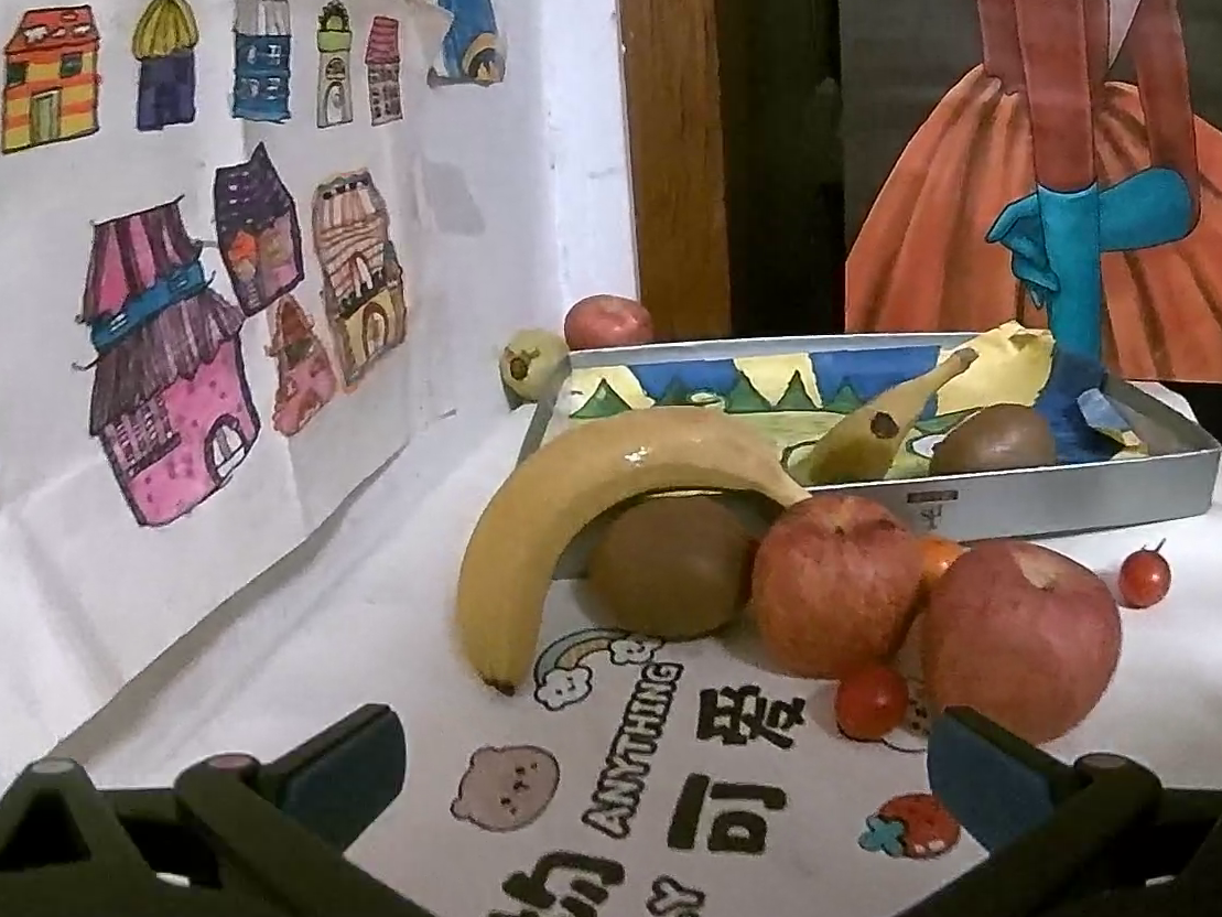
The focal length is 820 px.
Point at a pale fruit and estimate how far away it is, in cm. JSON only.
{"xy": [532, 363], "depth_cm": 55.4}
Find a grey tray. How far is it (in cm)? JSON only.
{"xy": [1078, 506], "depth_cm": 35.0}
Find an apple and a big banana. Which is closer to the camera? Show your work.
Apple: pixel (607, 323), depth ≈ 61.1 cm
Big banana: pixel (549, 513), depth ≈ 30.9 cm
Depths: 30.9 < 61.1
Closer to the camera: big banana
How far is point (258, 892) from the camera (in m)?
0.07
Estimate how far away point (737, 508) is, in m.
0.33
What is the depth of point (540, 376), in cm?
55.5
